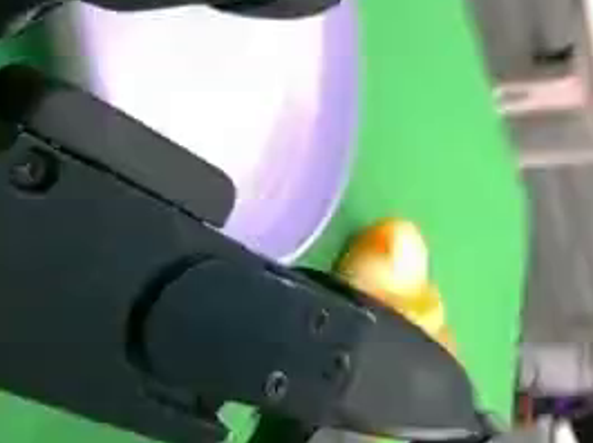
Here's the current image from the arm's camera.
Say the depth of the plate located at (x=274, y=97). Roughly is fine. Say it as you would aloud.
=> Thirty-eight centimetres.
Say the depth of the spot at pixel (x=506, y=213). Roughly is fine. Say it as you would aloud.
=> Seventy-seven centimetres.
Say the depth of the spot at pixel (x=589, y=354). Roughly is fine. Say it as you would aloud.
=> Two hundred eighty-eight centimetres.
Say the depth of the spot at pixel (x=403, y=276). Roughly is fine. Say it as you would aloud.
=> Forty-two centimetres.
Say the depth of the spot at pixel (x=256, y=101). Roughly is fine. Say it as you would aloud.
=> Thirty-six centimetres.
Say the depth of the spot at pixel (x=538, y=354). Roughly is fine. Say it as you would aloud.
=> Two hundred ninety-five centimetres.
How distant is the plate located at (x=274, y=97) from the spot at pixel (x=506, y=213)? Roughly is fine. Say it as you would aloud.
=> Forty-four centimetres.
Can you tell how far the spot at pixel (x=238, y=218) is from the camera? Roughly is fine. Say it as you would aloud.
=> Thirty-four centimetres.
